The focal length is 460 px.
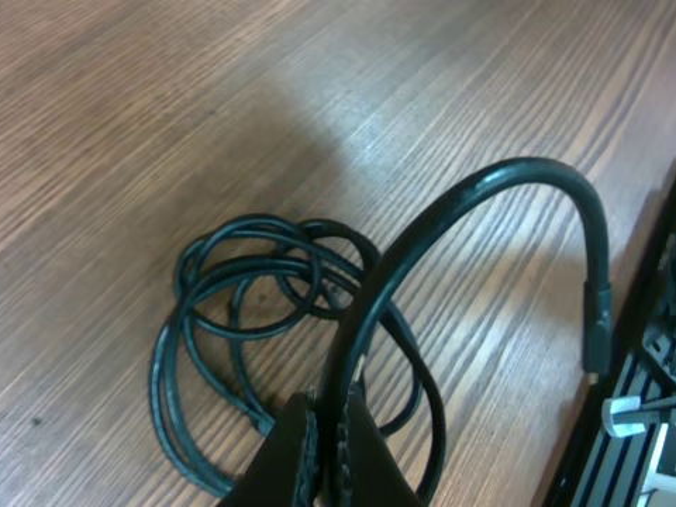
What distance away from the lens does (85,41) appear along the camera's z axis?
23.6 cm

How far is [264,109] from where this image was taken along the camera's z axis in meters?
0.28

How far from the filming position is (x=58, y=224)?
216 millimetres

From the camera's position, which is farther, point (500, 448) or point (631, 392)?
point (631, 392)

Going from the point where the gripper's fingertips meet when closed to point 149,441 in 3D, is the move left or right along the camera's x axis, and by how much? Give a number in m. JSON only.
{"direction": "left", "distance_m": 0.088}

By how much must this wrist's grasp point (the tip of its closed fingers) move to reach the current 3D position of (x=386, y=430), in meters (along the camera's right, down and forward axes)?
(0.032, 0.071, 0.175)

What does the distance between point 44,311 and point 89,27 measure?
0.495 ft

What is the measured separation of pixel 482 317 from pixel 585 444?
119 millimetres

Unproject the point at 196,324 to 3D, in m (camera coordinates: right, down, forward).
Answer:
(-0.071, 0.036, 0.229)

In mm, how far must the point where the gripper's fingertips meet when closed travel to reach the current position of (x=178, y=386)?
156

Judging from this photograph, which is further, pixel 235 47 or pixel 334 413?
pixel 235 47

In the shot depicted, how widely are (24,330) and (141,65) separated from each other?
149 mm

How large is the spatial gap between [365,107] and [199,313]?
0.571ft

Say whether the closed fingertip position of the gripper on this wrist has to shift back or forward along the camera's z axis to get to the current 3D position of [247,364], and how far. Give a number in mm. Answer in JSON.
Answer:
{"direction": "forward", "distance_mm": 148}

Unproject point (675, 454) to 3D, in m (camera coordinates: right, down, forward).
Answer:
(1.168, 0.695, 1.584)

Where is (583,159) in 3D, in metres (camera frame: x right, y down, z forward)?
(0.215, -0.082, 0.402)

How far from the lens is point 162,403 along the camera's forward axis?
218 millimetres

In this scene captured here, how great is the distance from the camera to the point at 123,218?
0.23m

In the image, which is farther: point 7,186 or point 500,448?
point 500,448

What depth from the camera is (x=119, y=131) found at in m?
0.24

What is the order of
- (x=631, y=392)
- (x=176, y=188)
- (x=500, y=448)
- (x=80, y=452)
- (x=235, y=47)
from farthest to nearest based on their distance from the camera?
1. (x=631, y=392)
2. (x=500, y=448)
3. (x=235, y=47)
4. (x=176, y=188)
5. (x=80, y=452)

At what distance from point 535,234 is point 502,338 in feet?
0.30

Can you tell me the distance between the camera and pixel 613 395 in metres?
0.34

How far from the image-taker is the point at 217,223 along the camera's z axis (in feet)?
0.82

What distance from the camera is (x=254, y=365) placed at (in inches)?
9.66

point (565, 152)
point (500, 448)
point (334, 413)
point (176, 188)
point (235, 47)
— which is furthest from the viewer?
point (565, 152)

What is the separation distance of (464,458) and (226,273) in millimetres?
194
